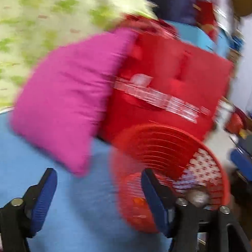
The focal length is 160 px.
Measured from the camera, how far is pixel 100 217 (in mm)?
276

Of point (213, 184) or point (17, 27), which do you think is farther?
point (17, 27)

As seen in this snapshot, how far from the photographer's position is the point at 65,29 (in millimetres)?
551

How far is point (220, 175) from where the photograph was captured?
278 millimetres

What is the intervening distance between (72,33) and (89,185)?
593 millimetres

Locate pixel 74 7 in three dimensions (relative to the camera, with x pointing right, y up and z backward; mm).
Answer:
(-186, 501, -499)

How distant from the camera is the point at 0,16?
51.1 cm

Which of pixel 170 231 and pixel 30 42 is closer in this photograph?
pixel 170 231

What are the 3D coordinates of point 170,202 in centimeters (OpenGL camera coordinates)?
(2.7, -4.2, -7.9)

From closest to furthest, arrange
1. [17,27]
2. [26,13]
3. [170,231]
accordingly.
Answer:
1. [170,231]
2. [26,13]
3. [17,27]

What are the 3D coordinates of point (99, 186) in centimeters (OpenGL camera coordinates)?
(-5.9, -14.0, -34.5)

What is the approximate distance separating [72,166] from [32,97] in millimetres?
209

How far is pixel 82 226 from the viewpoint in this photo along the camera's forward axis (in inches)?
9.80

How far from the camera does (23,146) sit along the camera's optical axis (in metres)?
0.378

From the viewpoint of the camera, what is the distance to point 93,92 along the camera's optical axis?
0.333 m

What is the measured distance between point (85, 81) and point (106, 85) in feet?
0.177

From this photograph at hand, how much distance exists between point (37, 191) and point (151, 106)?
0.328 metres

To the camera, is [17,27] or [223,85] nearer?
[223,85]

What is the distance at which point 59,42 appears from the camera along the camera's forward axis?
584mm

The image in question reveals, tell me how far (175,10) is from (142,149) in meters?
0.617

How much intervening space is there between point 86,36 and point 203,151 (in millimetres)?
582

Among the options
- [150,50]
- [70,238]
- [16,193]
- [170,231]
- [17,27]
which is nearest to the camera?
[170,231]

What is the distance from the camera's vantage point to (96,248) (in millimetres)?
218
